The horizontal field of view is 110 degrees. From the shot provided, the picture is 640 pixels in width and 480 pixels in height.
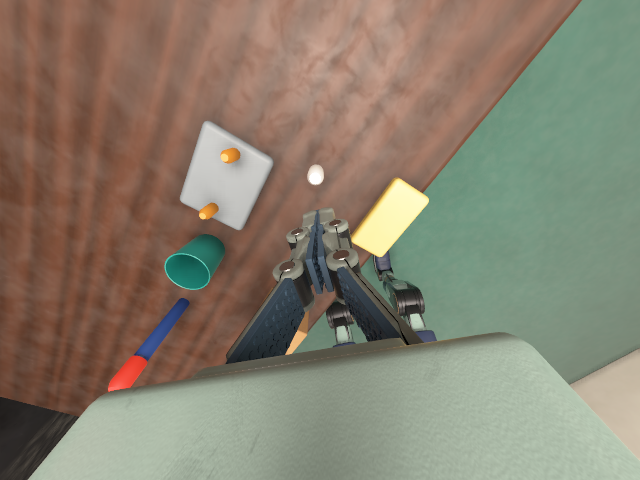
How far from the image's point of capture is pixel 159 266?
17.53 inches

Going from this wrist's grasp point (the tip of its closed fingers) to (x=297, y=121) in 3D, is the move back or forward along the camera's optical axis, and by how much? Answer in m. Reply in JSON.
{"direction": "forward", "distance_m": 0.155}

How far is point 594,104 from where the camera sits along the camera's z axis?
3.079 feet

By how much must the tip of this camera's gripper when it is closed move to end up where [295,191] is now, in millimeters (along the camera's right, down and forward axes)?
(-41, -74, 202)

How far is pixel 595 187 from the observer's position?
1097mm

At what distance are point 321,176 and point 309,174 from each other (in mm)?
17

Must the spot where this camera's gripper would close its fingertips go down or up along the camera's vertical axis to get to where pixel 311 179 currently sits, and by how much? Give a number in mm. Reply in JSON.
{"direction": "up", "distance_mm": 80}

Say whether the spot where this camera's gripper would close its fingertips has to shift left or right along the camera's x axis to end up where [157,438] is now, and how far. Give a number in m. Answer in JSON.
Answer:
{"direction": "left", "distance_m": 0.030}

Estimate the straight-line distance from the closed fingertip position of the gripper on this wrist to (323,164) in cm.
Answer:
21.4

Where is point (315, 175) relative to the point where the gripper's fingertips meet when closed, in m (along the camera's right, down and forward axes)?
(-0.007, -0.085, 0.146)

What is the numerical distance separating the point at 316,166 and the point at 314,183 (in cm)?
3.3

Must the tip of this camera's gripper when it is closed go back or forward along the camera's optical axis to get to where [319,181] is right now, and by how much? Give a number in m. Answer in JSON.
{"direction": "forward", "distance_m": 0.149}

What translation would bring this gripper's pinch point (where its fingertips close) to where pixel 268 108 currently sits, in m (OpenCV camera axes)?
(-0.074, -0.180, 0.148)

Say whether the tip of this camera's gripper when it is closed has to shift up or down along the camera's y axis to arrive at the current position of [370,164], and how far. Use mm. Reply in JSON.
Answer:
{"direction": "up", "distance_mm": 112}

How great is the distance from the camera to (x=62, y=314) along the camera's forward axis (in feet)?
1.671

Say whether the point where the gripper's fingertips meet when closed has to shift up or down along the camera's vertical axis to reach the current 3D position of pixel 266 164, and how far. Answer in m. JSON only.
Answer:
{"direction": "up", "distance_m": 0.107}

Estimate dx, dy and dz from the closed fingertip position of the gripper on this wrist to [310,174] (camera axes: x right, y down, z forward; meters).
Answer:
(-0.014, -0.086, 0.146)

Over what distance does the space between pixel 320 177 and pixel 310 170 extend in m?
0.019

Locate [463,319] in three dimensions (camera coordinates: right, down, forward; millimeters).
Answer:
(964, 534, 1513)

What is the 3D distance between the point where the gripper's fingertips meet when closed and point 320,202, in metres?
0.218
